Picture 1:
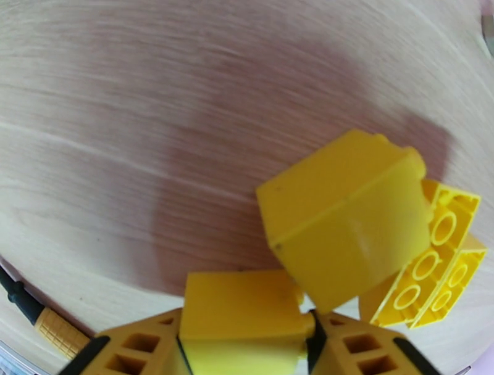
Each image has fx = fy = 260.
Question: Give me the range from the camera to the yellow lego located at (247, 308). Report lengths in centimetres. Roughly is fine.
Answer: 8

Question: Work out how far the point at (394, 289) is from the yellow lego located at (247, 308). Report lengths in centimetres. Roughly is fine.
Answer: 6

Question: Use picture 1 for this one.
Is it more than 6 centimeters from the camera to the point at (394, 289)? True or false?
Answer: true

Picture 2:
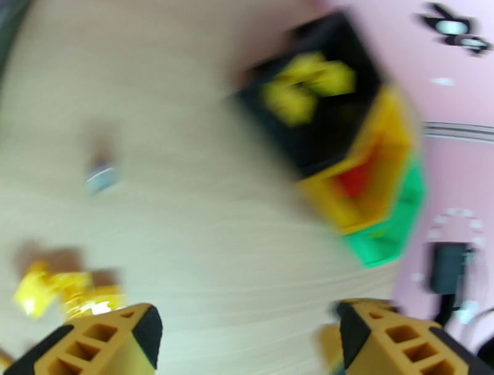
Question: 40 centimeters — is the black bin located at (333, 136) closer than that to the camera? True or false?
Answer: true

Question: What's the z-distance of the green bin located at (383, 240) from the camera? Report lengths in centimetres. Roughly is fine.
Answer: 41

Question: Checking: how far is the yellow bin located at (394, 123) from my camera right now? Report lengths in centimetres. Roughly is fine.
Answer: 33

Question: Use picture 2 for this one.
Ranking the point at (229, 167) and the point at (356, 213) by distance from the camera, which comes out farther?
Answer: point at (356, 213)

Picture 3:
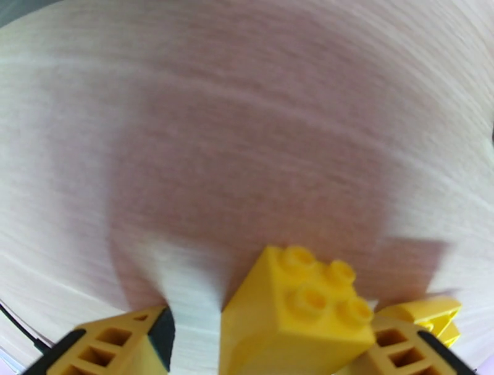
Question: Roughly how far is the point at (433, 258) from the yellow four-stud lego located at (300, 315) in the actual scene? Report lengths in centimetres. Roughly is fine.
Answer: 7

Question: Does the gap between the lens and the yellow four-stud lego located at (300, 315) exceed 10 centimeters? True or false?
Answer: false

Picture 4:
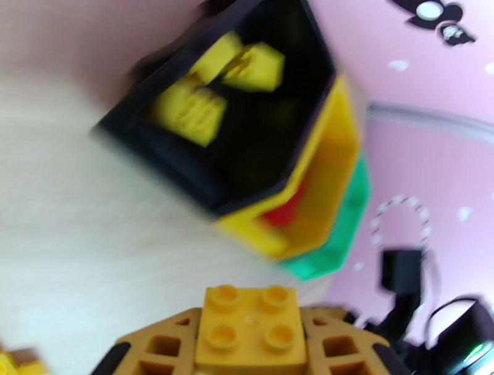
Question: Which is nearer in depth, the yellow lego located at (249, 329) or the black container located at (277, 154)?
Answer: yellow lego

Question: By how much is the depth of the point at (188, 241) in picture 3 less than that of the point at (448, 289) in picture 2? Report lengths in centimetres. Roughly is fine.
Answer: 7

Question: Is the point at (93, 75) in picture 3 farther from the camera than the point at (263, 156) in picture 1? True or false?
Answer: false

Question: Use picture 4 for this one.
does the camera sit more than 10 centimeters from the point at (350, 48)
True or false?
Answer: true

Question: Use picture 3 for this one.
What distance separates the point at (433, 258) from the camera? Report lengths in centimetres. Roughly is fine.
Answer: 9

